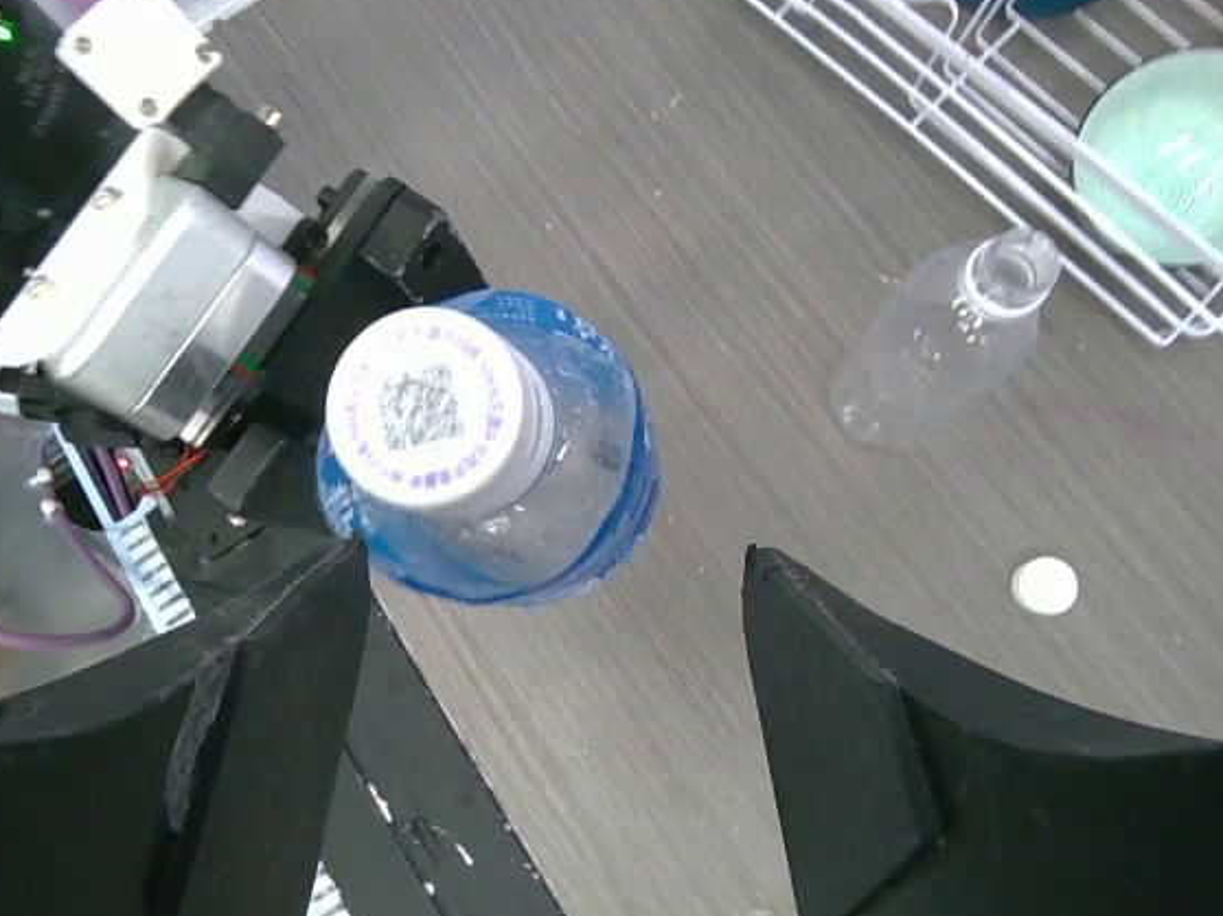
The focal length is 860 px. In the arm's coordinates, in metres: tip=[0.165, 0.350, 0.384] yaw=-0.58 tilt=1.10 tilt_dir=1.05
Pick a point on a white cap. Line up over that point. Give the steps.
White cap: pixel (439, 415)
Going straight down, the gripper lands at: (555, 565)
Gap right in the image ≈ -0.010 m
Gap up in the image ≈ 0.016 m
Image right, in the arm's axes = (cos(yaw), sin(yaw)) = (cos(-0.58), sin(-0.58)) = (0.836, -0.548)
Image up, in the arm's axes = (-sin(yaw), cos(yaw)) = (0.548, 0.836)
Move = gap right × image right + gap up × image up = -0.010 × (0.836, -0.548) + 0.016 × (0.548, 0.836) = (0.000, 0.019) m
Target = tip + move = (0.165, 0.350) + (0.000, 0.019) = (0.165, 0.369) m
Distance to move = √(0.000² + 0.019²) = 0.019 m
Already lined up (within 0.02 m)? 0.019 < 0.02, so yes
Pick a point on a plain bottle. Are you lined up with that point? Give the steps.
Plain bottle: pixel (954, 331)
Going straight down, the gripper lands at: (555, 565)
Gap right in the image ≈ 0.141 m
Gap up in the image ≈ 0.111 m
Image right, in the arm's axes = (cos(yaw), sin(yaw)) = (cos(-0.58), sin(-0.58)) = (0.836, -0.548)
Image up, in the arm's axes = (-sin(yaw), cos(yaw)) = (0.548, 0.836)
Move = gap right × image right + gap up × image up = 0.141 × (0.836, -0.548) + 0.111 × (0.548, 0.836) = (0.179, 0.016) m
Target = tip + move = (0.165, 0.350) + (0.179, 0.016) = (0.344, 0.366) m
Distance to move = √(0.179² + 0.016²) = 0.180 m
Lined up (within 0.02 m)? 0.180 ≥ 0.02, so no
